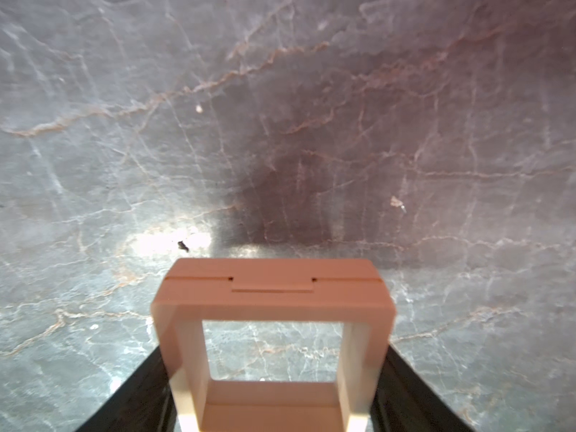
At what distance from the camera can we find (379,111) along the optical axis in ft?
0.336

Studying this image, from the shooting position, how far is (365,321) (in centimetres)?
7.0

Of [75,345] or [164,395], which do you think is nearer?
[164,395]

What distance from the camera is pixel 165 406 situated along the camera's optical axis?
0.260 feet

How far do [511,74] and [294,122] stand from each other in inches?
3.45

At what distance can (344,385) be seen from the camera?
9.7 centimetres

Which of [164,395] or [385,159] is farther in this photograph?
[385,159]

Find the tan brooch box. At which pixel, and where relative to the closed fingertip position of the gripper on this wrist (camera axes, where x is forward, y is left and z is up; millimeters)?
(273, 296), offset (-28, -3, 28)

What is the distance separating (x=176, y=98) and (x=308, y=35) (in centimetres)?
5.6

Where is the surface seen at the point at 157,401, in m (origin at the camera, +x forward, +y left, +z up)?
(0.074, 0.041, -0.055)

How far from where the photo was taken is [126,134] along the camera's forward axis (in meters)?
0.097

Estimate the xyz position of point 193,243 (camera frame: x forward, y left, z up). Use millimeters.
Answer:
(116, 47, -13)

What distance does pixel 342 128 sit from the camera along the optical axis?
0.103 meters

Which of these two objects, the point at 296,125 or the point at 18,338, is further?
the point at 18,338

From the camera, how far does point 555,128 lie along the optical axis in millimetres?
111

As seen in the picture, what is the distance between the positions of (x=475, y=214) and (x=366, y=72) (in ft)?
0.269

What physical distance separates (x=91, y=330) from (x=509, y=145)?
8.88 inches

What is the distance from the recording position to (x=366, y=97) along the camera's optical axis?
0.329 feet
